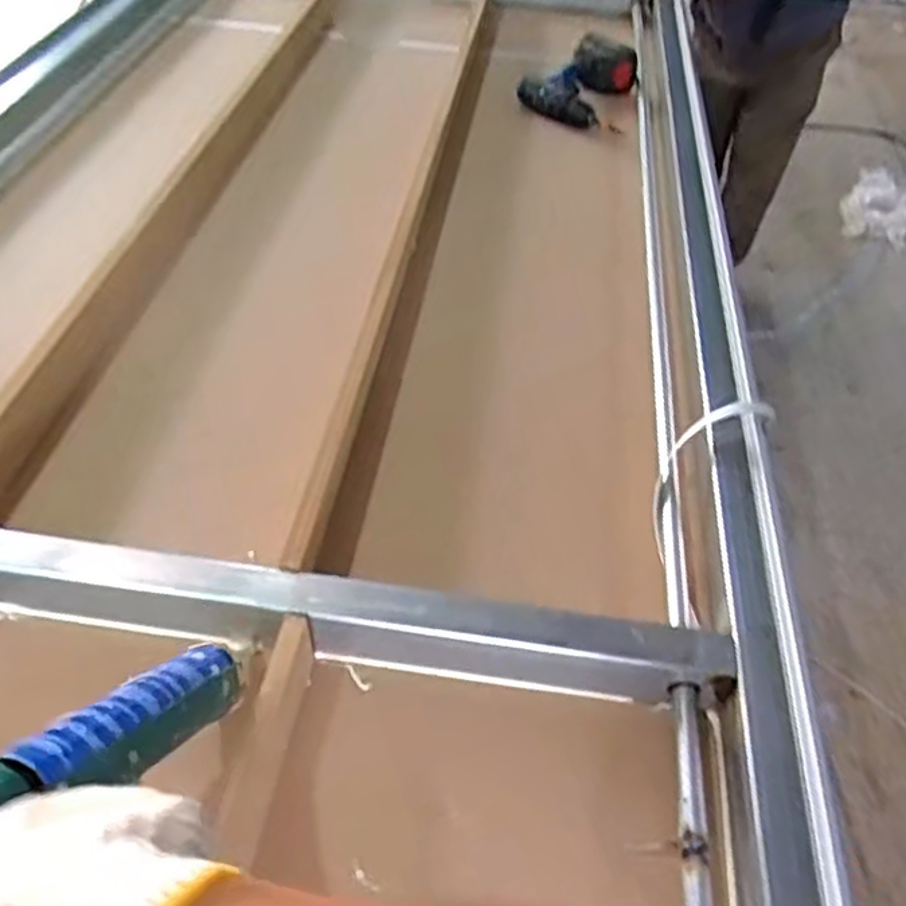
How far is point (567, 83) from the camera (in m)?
1.457
